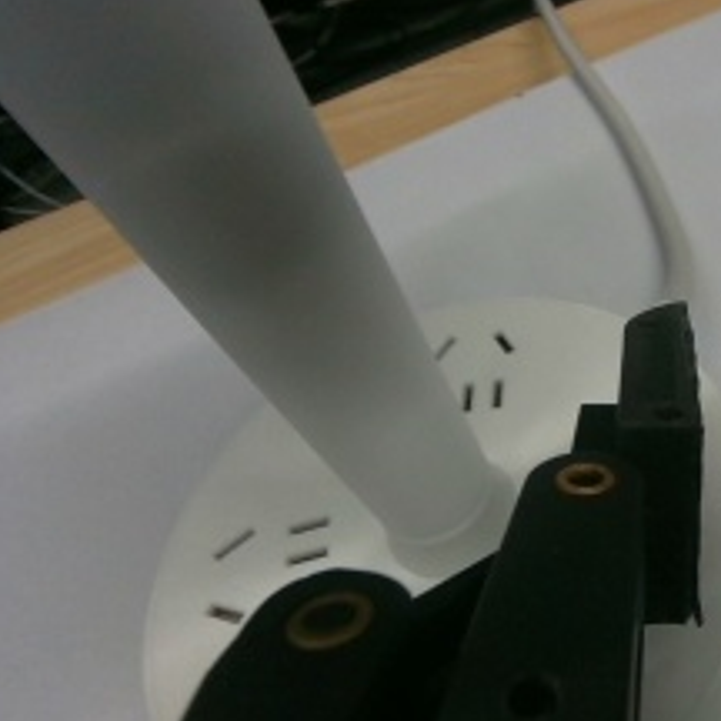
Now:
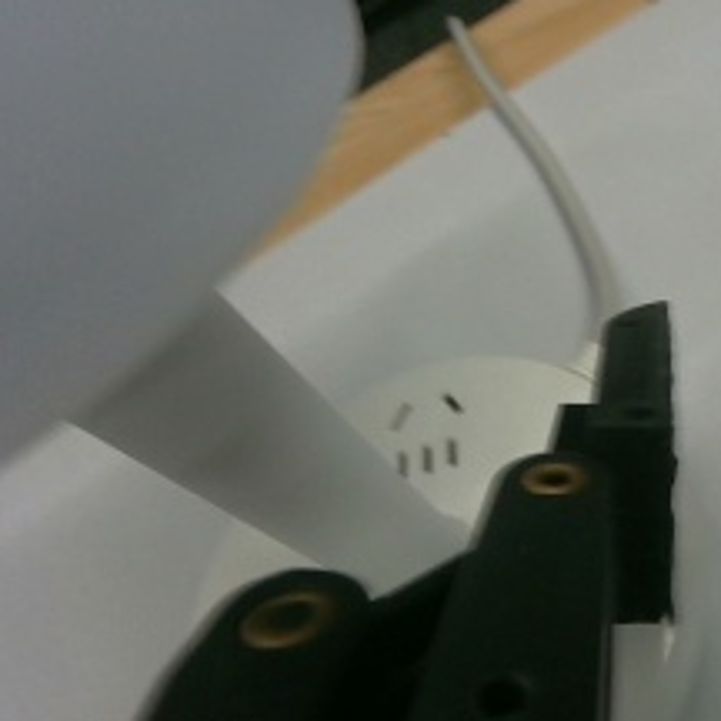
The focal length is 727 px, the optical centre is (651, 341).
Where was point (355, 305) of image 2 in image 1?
[401, 249]
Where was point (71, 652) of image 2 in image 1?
[32, 571]
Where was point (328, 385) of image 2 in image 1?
hidden
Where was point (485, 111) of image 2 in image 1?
[564, 79]
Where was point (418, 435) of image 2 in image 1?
[462, 372]
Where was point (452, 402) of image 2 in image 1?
[503, 341]
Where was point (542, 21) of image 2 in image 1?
[628, 9]
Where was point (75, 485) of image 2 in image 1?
[71, 396]
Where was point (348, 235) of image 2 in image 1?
[404, 181]
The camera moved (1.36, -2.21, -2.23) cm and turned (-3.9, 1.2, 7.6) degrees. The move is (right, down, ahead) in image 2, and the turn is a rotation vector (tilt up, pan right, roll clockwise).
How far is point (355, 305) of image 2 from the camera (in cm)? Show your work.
In image 1: (401, 249)
Lens distortion: small
Corrected for the turn = (401, 249) rotated by (3.9, -1.2, -7.6) degrees = (368, 233)
Shift in y = 233 - 305 = -72 px
Pixels from centre = 233 - 341 = -108 px
Depth = (focal length * move down - pixels from centre * move ahead) / shift = (727 * (-2.21) - (-108) * (-2.23)) / (-72) = (-1606.67 - 240.84) / (-72) = -1847.51 / (-72) = 25.7 cm
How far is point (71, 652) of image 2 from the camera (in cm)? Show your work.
In image 1: (32, 571)
Lens distortion: too large to triangulate
Estimated depth: about 20.0 cm
